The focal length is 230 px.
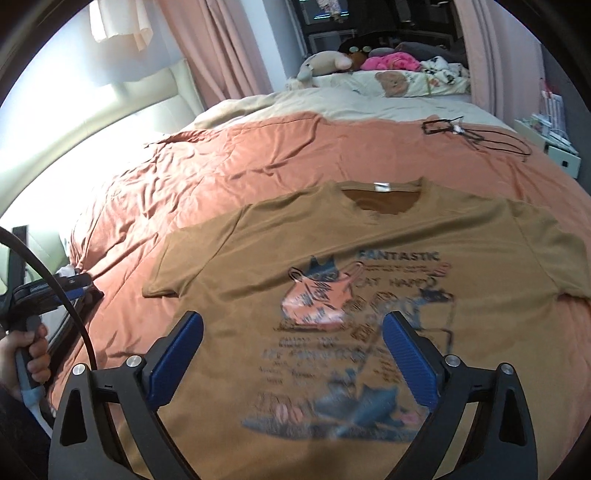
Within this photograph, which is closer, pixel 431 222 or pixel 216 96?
pixel 431 222

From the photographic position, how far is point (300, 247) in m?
0.356

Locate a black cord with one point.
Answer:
[473,137]

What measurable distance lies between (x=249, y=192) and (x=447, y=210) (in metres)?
0.400

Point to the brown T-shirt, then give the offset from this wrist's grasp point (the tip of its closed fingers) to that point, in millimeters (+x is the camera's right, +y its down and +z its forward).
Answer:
(332,236), offset (61, -58, 227)

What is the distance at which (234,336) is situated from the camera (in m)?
0.252

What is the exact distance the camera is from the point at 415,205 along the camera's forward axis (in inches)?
14.12

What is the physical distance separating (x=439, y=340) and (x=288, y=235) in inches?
10.76

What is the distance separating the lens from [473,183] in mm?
359

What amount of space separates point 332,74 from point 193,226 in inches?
49.78

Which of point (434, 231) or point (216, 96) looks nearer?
point (434, 231)

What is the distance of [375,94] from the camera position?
107.3 cm

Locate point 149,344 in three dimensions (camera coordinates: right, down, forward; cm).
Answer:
(-19.8, 13.0, 26.9)

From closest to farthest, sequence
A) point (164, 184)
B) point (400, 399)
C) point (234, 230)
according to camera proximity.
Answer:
1. point (400, 399)
2. point (234, 230)
3. point (164, 184)

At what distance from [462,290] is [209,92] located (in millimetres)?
1781

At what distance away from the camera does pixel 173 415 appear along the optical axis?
179 mm

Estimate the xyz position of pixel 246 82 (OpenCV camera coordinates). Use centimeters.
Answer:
(-29.6, -108.8, 123.0)

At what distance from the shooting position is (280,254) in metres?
0.357

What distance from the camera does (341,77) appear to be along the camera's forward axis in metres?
1.086
